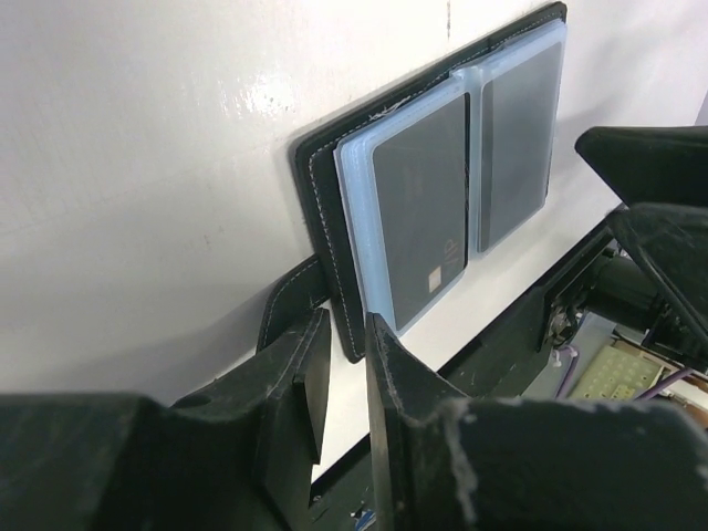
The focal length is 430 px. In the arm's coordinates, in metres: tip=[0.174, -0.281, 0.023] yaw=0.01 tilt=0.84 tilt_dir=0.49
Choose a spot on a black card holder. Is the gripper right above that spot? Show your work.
Black card holder: at (315, 172)
Where the gripper would land: (319, 300)
Offset right in the picture ≈ -0.002 m
Offset up in the picture ≈ 0.050 m
Picture right, in the arm's axes = (cos(yaw), sin(yaw)) = (cos(0.01), sin(0.01)) = (1.000, 0.010)
Picture up, in the arm's axes = (-sin(yaw), cos(yaw)) = (-0.010, 1.000)
Move = offset right * picture right + offset up * picture up = -0.002 * (1.000, 0.010) + 0.050 * (-0.010, 1.000) = (-0.003, 0.050) m
Goal = tip + move = (0.174, -0.281) + (-0.003, 0.050) = (0.171, -0.231) m
Length of the move = sqrt((-0.003)^2 + 0.050^2) = 0.050 m
Lined up (within 0.02 m)? 0.050 >= 0.02, so no
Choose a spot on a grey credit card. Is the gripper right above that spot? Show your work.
Grey credit card: at (422, 163)
Where the gripper would land: (319, 300)
Offset right in the picture ≈ 0.041 m
Offset up in the picture ≈ 0.044 m
Picture right, in the arm's axes = (cos(yaw), sin(yaw)) = (cos(0.01), sin(0.01)) = (1.000, 0.010)
Picture up, in the arm's axes = (-sin(yaw), cos(yaw)) = (-0.010, 1.000)
Move = offset right * picture right + offset up * picture up = 0.041 * (1.000, 0.010) + 0.044 * (-0.010, 1.000) = (0.041, 0.044) m
Goal = tip + move = (0.174, -0.281) + (0.041, 0.044) = (0.215, -0.237) m
Length of the move = sqrt(0.041^2 + 0.044^2) = 0.060 m
Lined up (within 0.02 m)? 0.060 >= 0.02, so no
